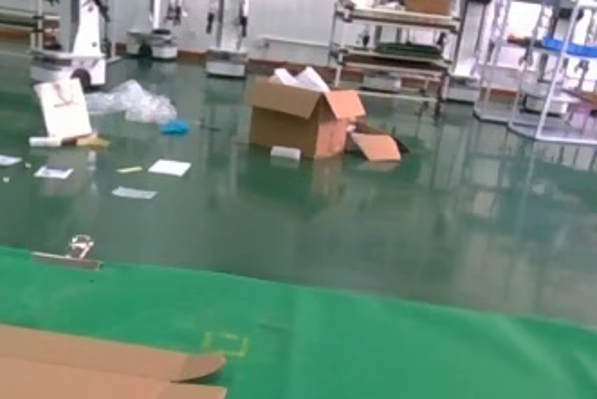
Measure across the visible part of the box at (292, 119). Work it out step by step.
True span: about 57.0 cm
Opposite edges: (252, 114), (348, 127)
Span in pixels = sqrt((348 - 252)^2 + (127 - 114)^2) = 97 px
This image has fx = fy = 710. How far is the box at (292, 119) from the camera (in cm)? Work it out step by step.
Distance from the camera = focal length * true span / span in pixels = 710 * 57.0 / 97 = 417.2 cm
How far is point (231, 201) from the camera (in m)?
3.399
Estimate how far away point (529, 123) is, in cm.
506.8
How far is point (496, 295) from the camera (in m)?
2.780
